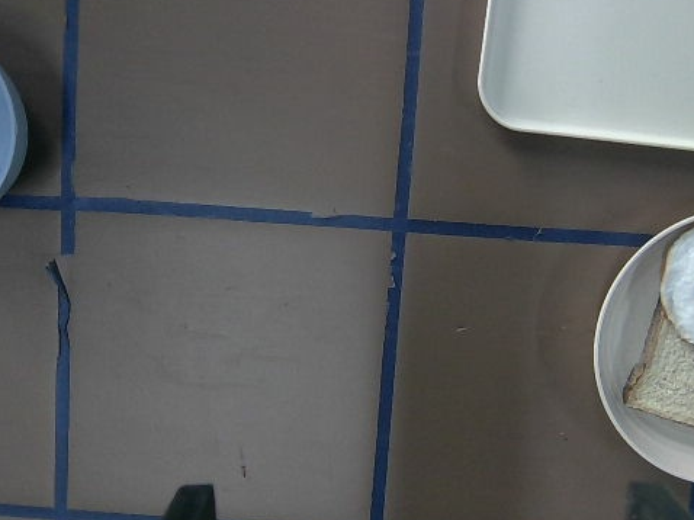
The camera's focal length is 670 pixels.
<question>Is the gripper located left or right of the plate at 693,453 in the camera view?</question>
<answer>left</answer>
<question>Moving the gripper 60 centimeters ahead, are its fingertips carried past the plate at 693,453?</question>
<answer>yes</answer>
